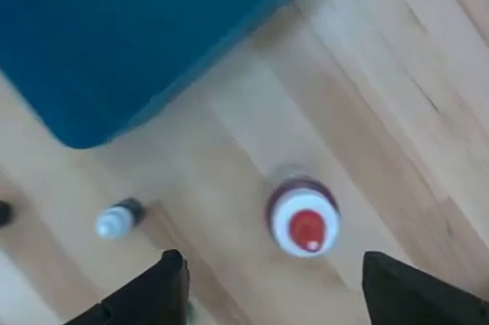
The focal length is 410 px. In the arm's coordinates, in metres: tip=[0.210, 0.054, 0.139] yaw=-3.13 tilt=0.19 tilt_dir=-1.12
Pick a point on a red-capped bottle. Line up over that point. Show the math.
Red-capped bottle: pixel (303, 217)
Going straight down, the gripper lands at: (275, 213)
Gap right in the image ≈ 0.011 m
Gap up in the image ≈ 0.000 m
Image right, in the arm's axes = (cos(yaw), sin(yaw)) = (cos(-3.13), sin(-3.13)) = (-1.000, -0.012)
Image up, in the arm's axes = (-sin(yaw), cos(yaw)) = (0.012, -1.000)
Move = gap right × image right + gap up × image up = 0.011 × (-1.000, -0.012) + 0.000 × (0.012, -1.000) = (-0.011, 0.000) m
Target = tip + move = (0.210, 0.054) + (-0.011, 0.000) = (0.199, 0.054) m
Distance to move = √((-0.011)² + 0.000²) = 0.011 m
Lined up before moving (within 0.02 m)? 0.011 < 0.02, so yes
